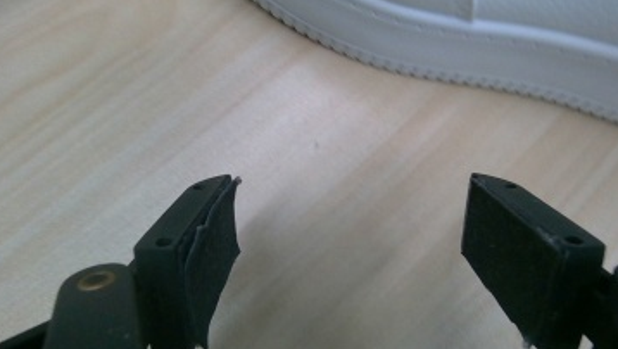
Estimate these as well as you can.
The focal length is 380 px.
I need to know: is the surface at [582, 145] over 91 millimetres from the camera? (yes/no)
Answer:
yes
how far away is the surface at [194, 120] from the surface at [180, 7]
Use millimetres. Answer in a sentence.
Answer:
The vector from the surface at [180, 7] to the surface at [194, 120] has a length of 47 millimetres.
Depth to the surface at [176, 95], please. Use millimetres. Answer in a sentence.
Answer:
From the lens, the surface at [176, 95] is about 137 millimetres away.
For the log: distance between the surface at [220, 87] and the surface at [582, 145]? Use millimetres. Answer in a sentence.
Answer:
The vector from the surface at [220, 87] to the surface at [582, 145] has a length of 140 millimetres.
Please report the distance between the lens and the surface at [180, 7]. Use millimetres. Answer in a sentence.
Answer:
Seen from the camera, the surface at [180, 7] lies at a depth of 146 millimetres.
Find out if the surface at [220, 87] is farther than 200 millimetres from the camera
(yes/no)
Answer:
no
